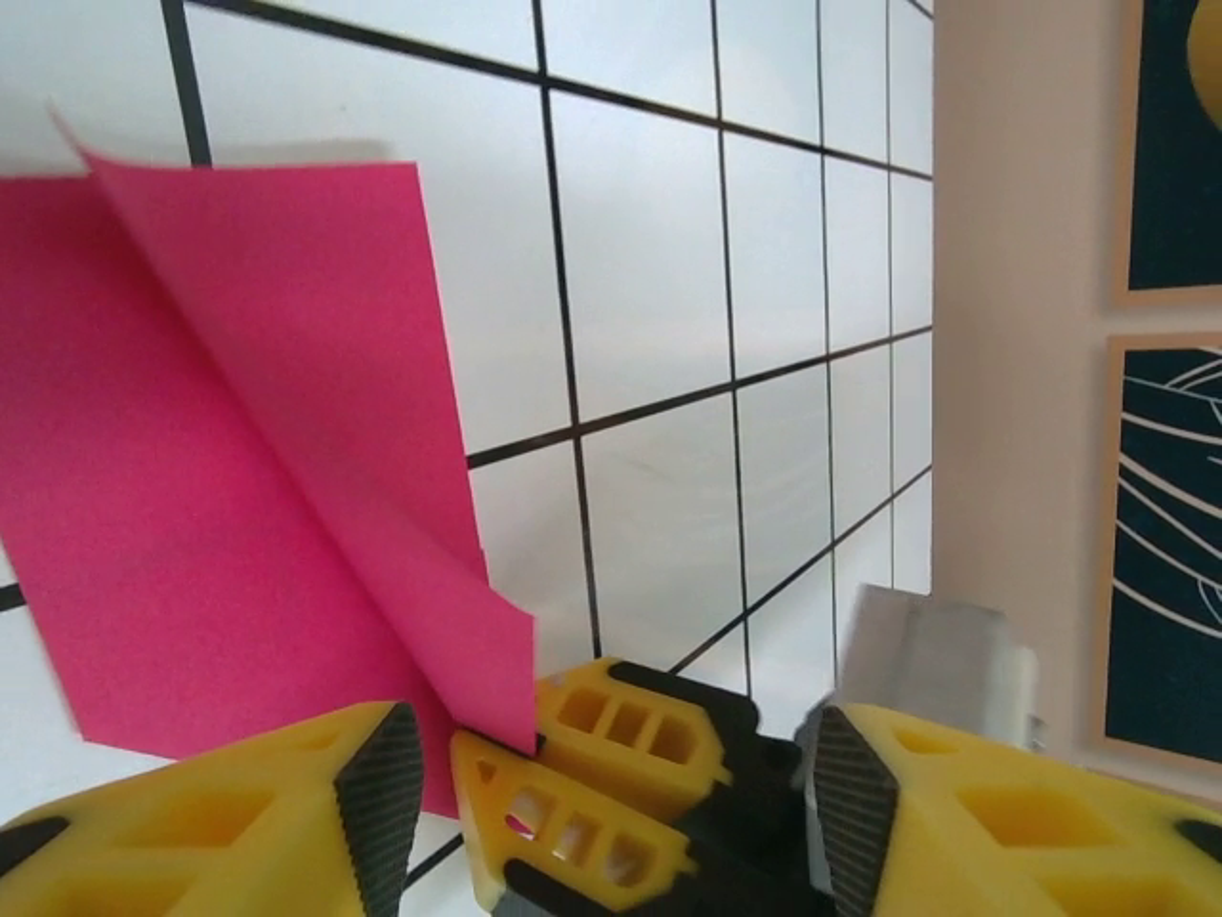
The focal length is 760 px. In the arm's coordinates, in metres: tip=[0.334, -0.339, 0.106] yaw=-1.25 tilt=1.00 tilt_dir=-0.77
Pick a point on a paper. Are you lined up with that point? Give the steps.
Paper: at (239, 520)
Going straight down, the gripper lands at: (234, 617)
Gap right in the picture ≈ 0.001 m
Gap up in the picture ≈ 0.019 m
Picture right, in the arm's axes = (cos(yaw), sin(yaw)) = (cos(-1.25), sin(-1.25)) = (0.315, -0.949)
Picture up, in the arm's axes = (-sin(yaw), cos(yaw)) = (0.949, 0.315)
Move = gap right × picture right + gap up × picture up = 0.001 × (0.315, -0.949) + 0.019 × (0.949, 0.315) = (0.018, 0.005) m
New position = tip + move = (0.334, -0.339) + (0.018, 0.005) = (0.352, -0.334) m
Length of the move = √(0.018² + 0.005²) = 0.019 m
Lined up (within 0.02 m)? 0.019 < 0.02, so yes
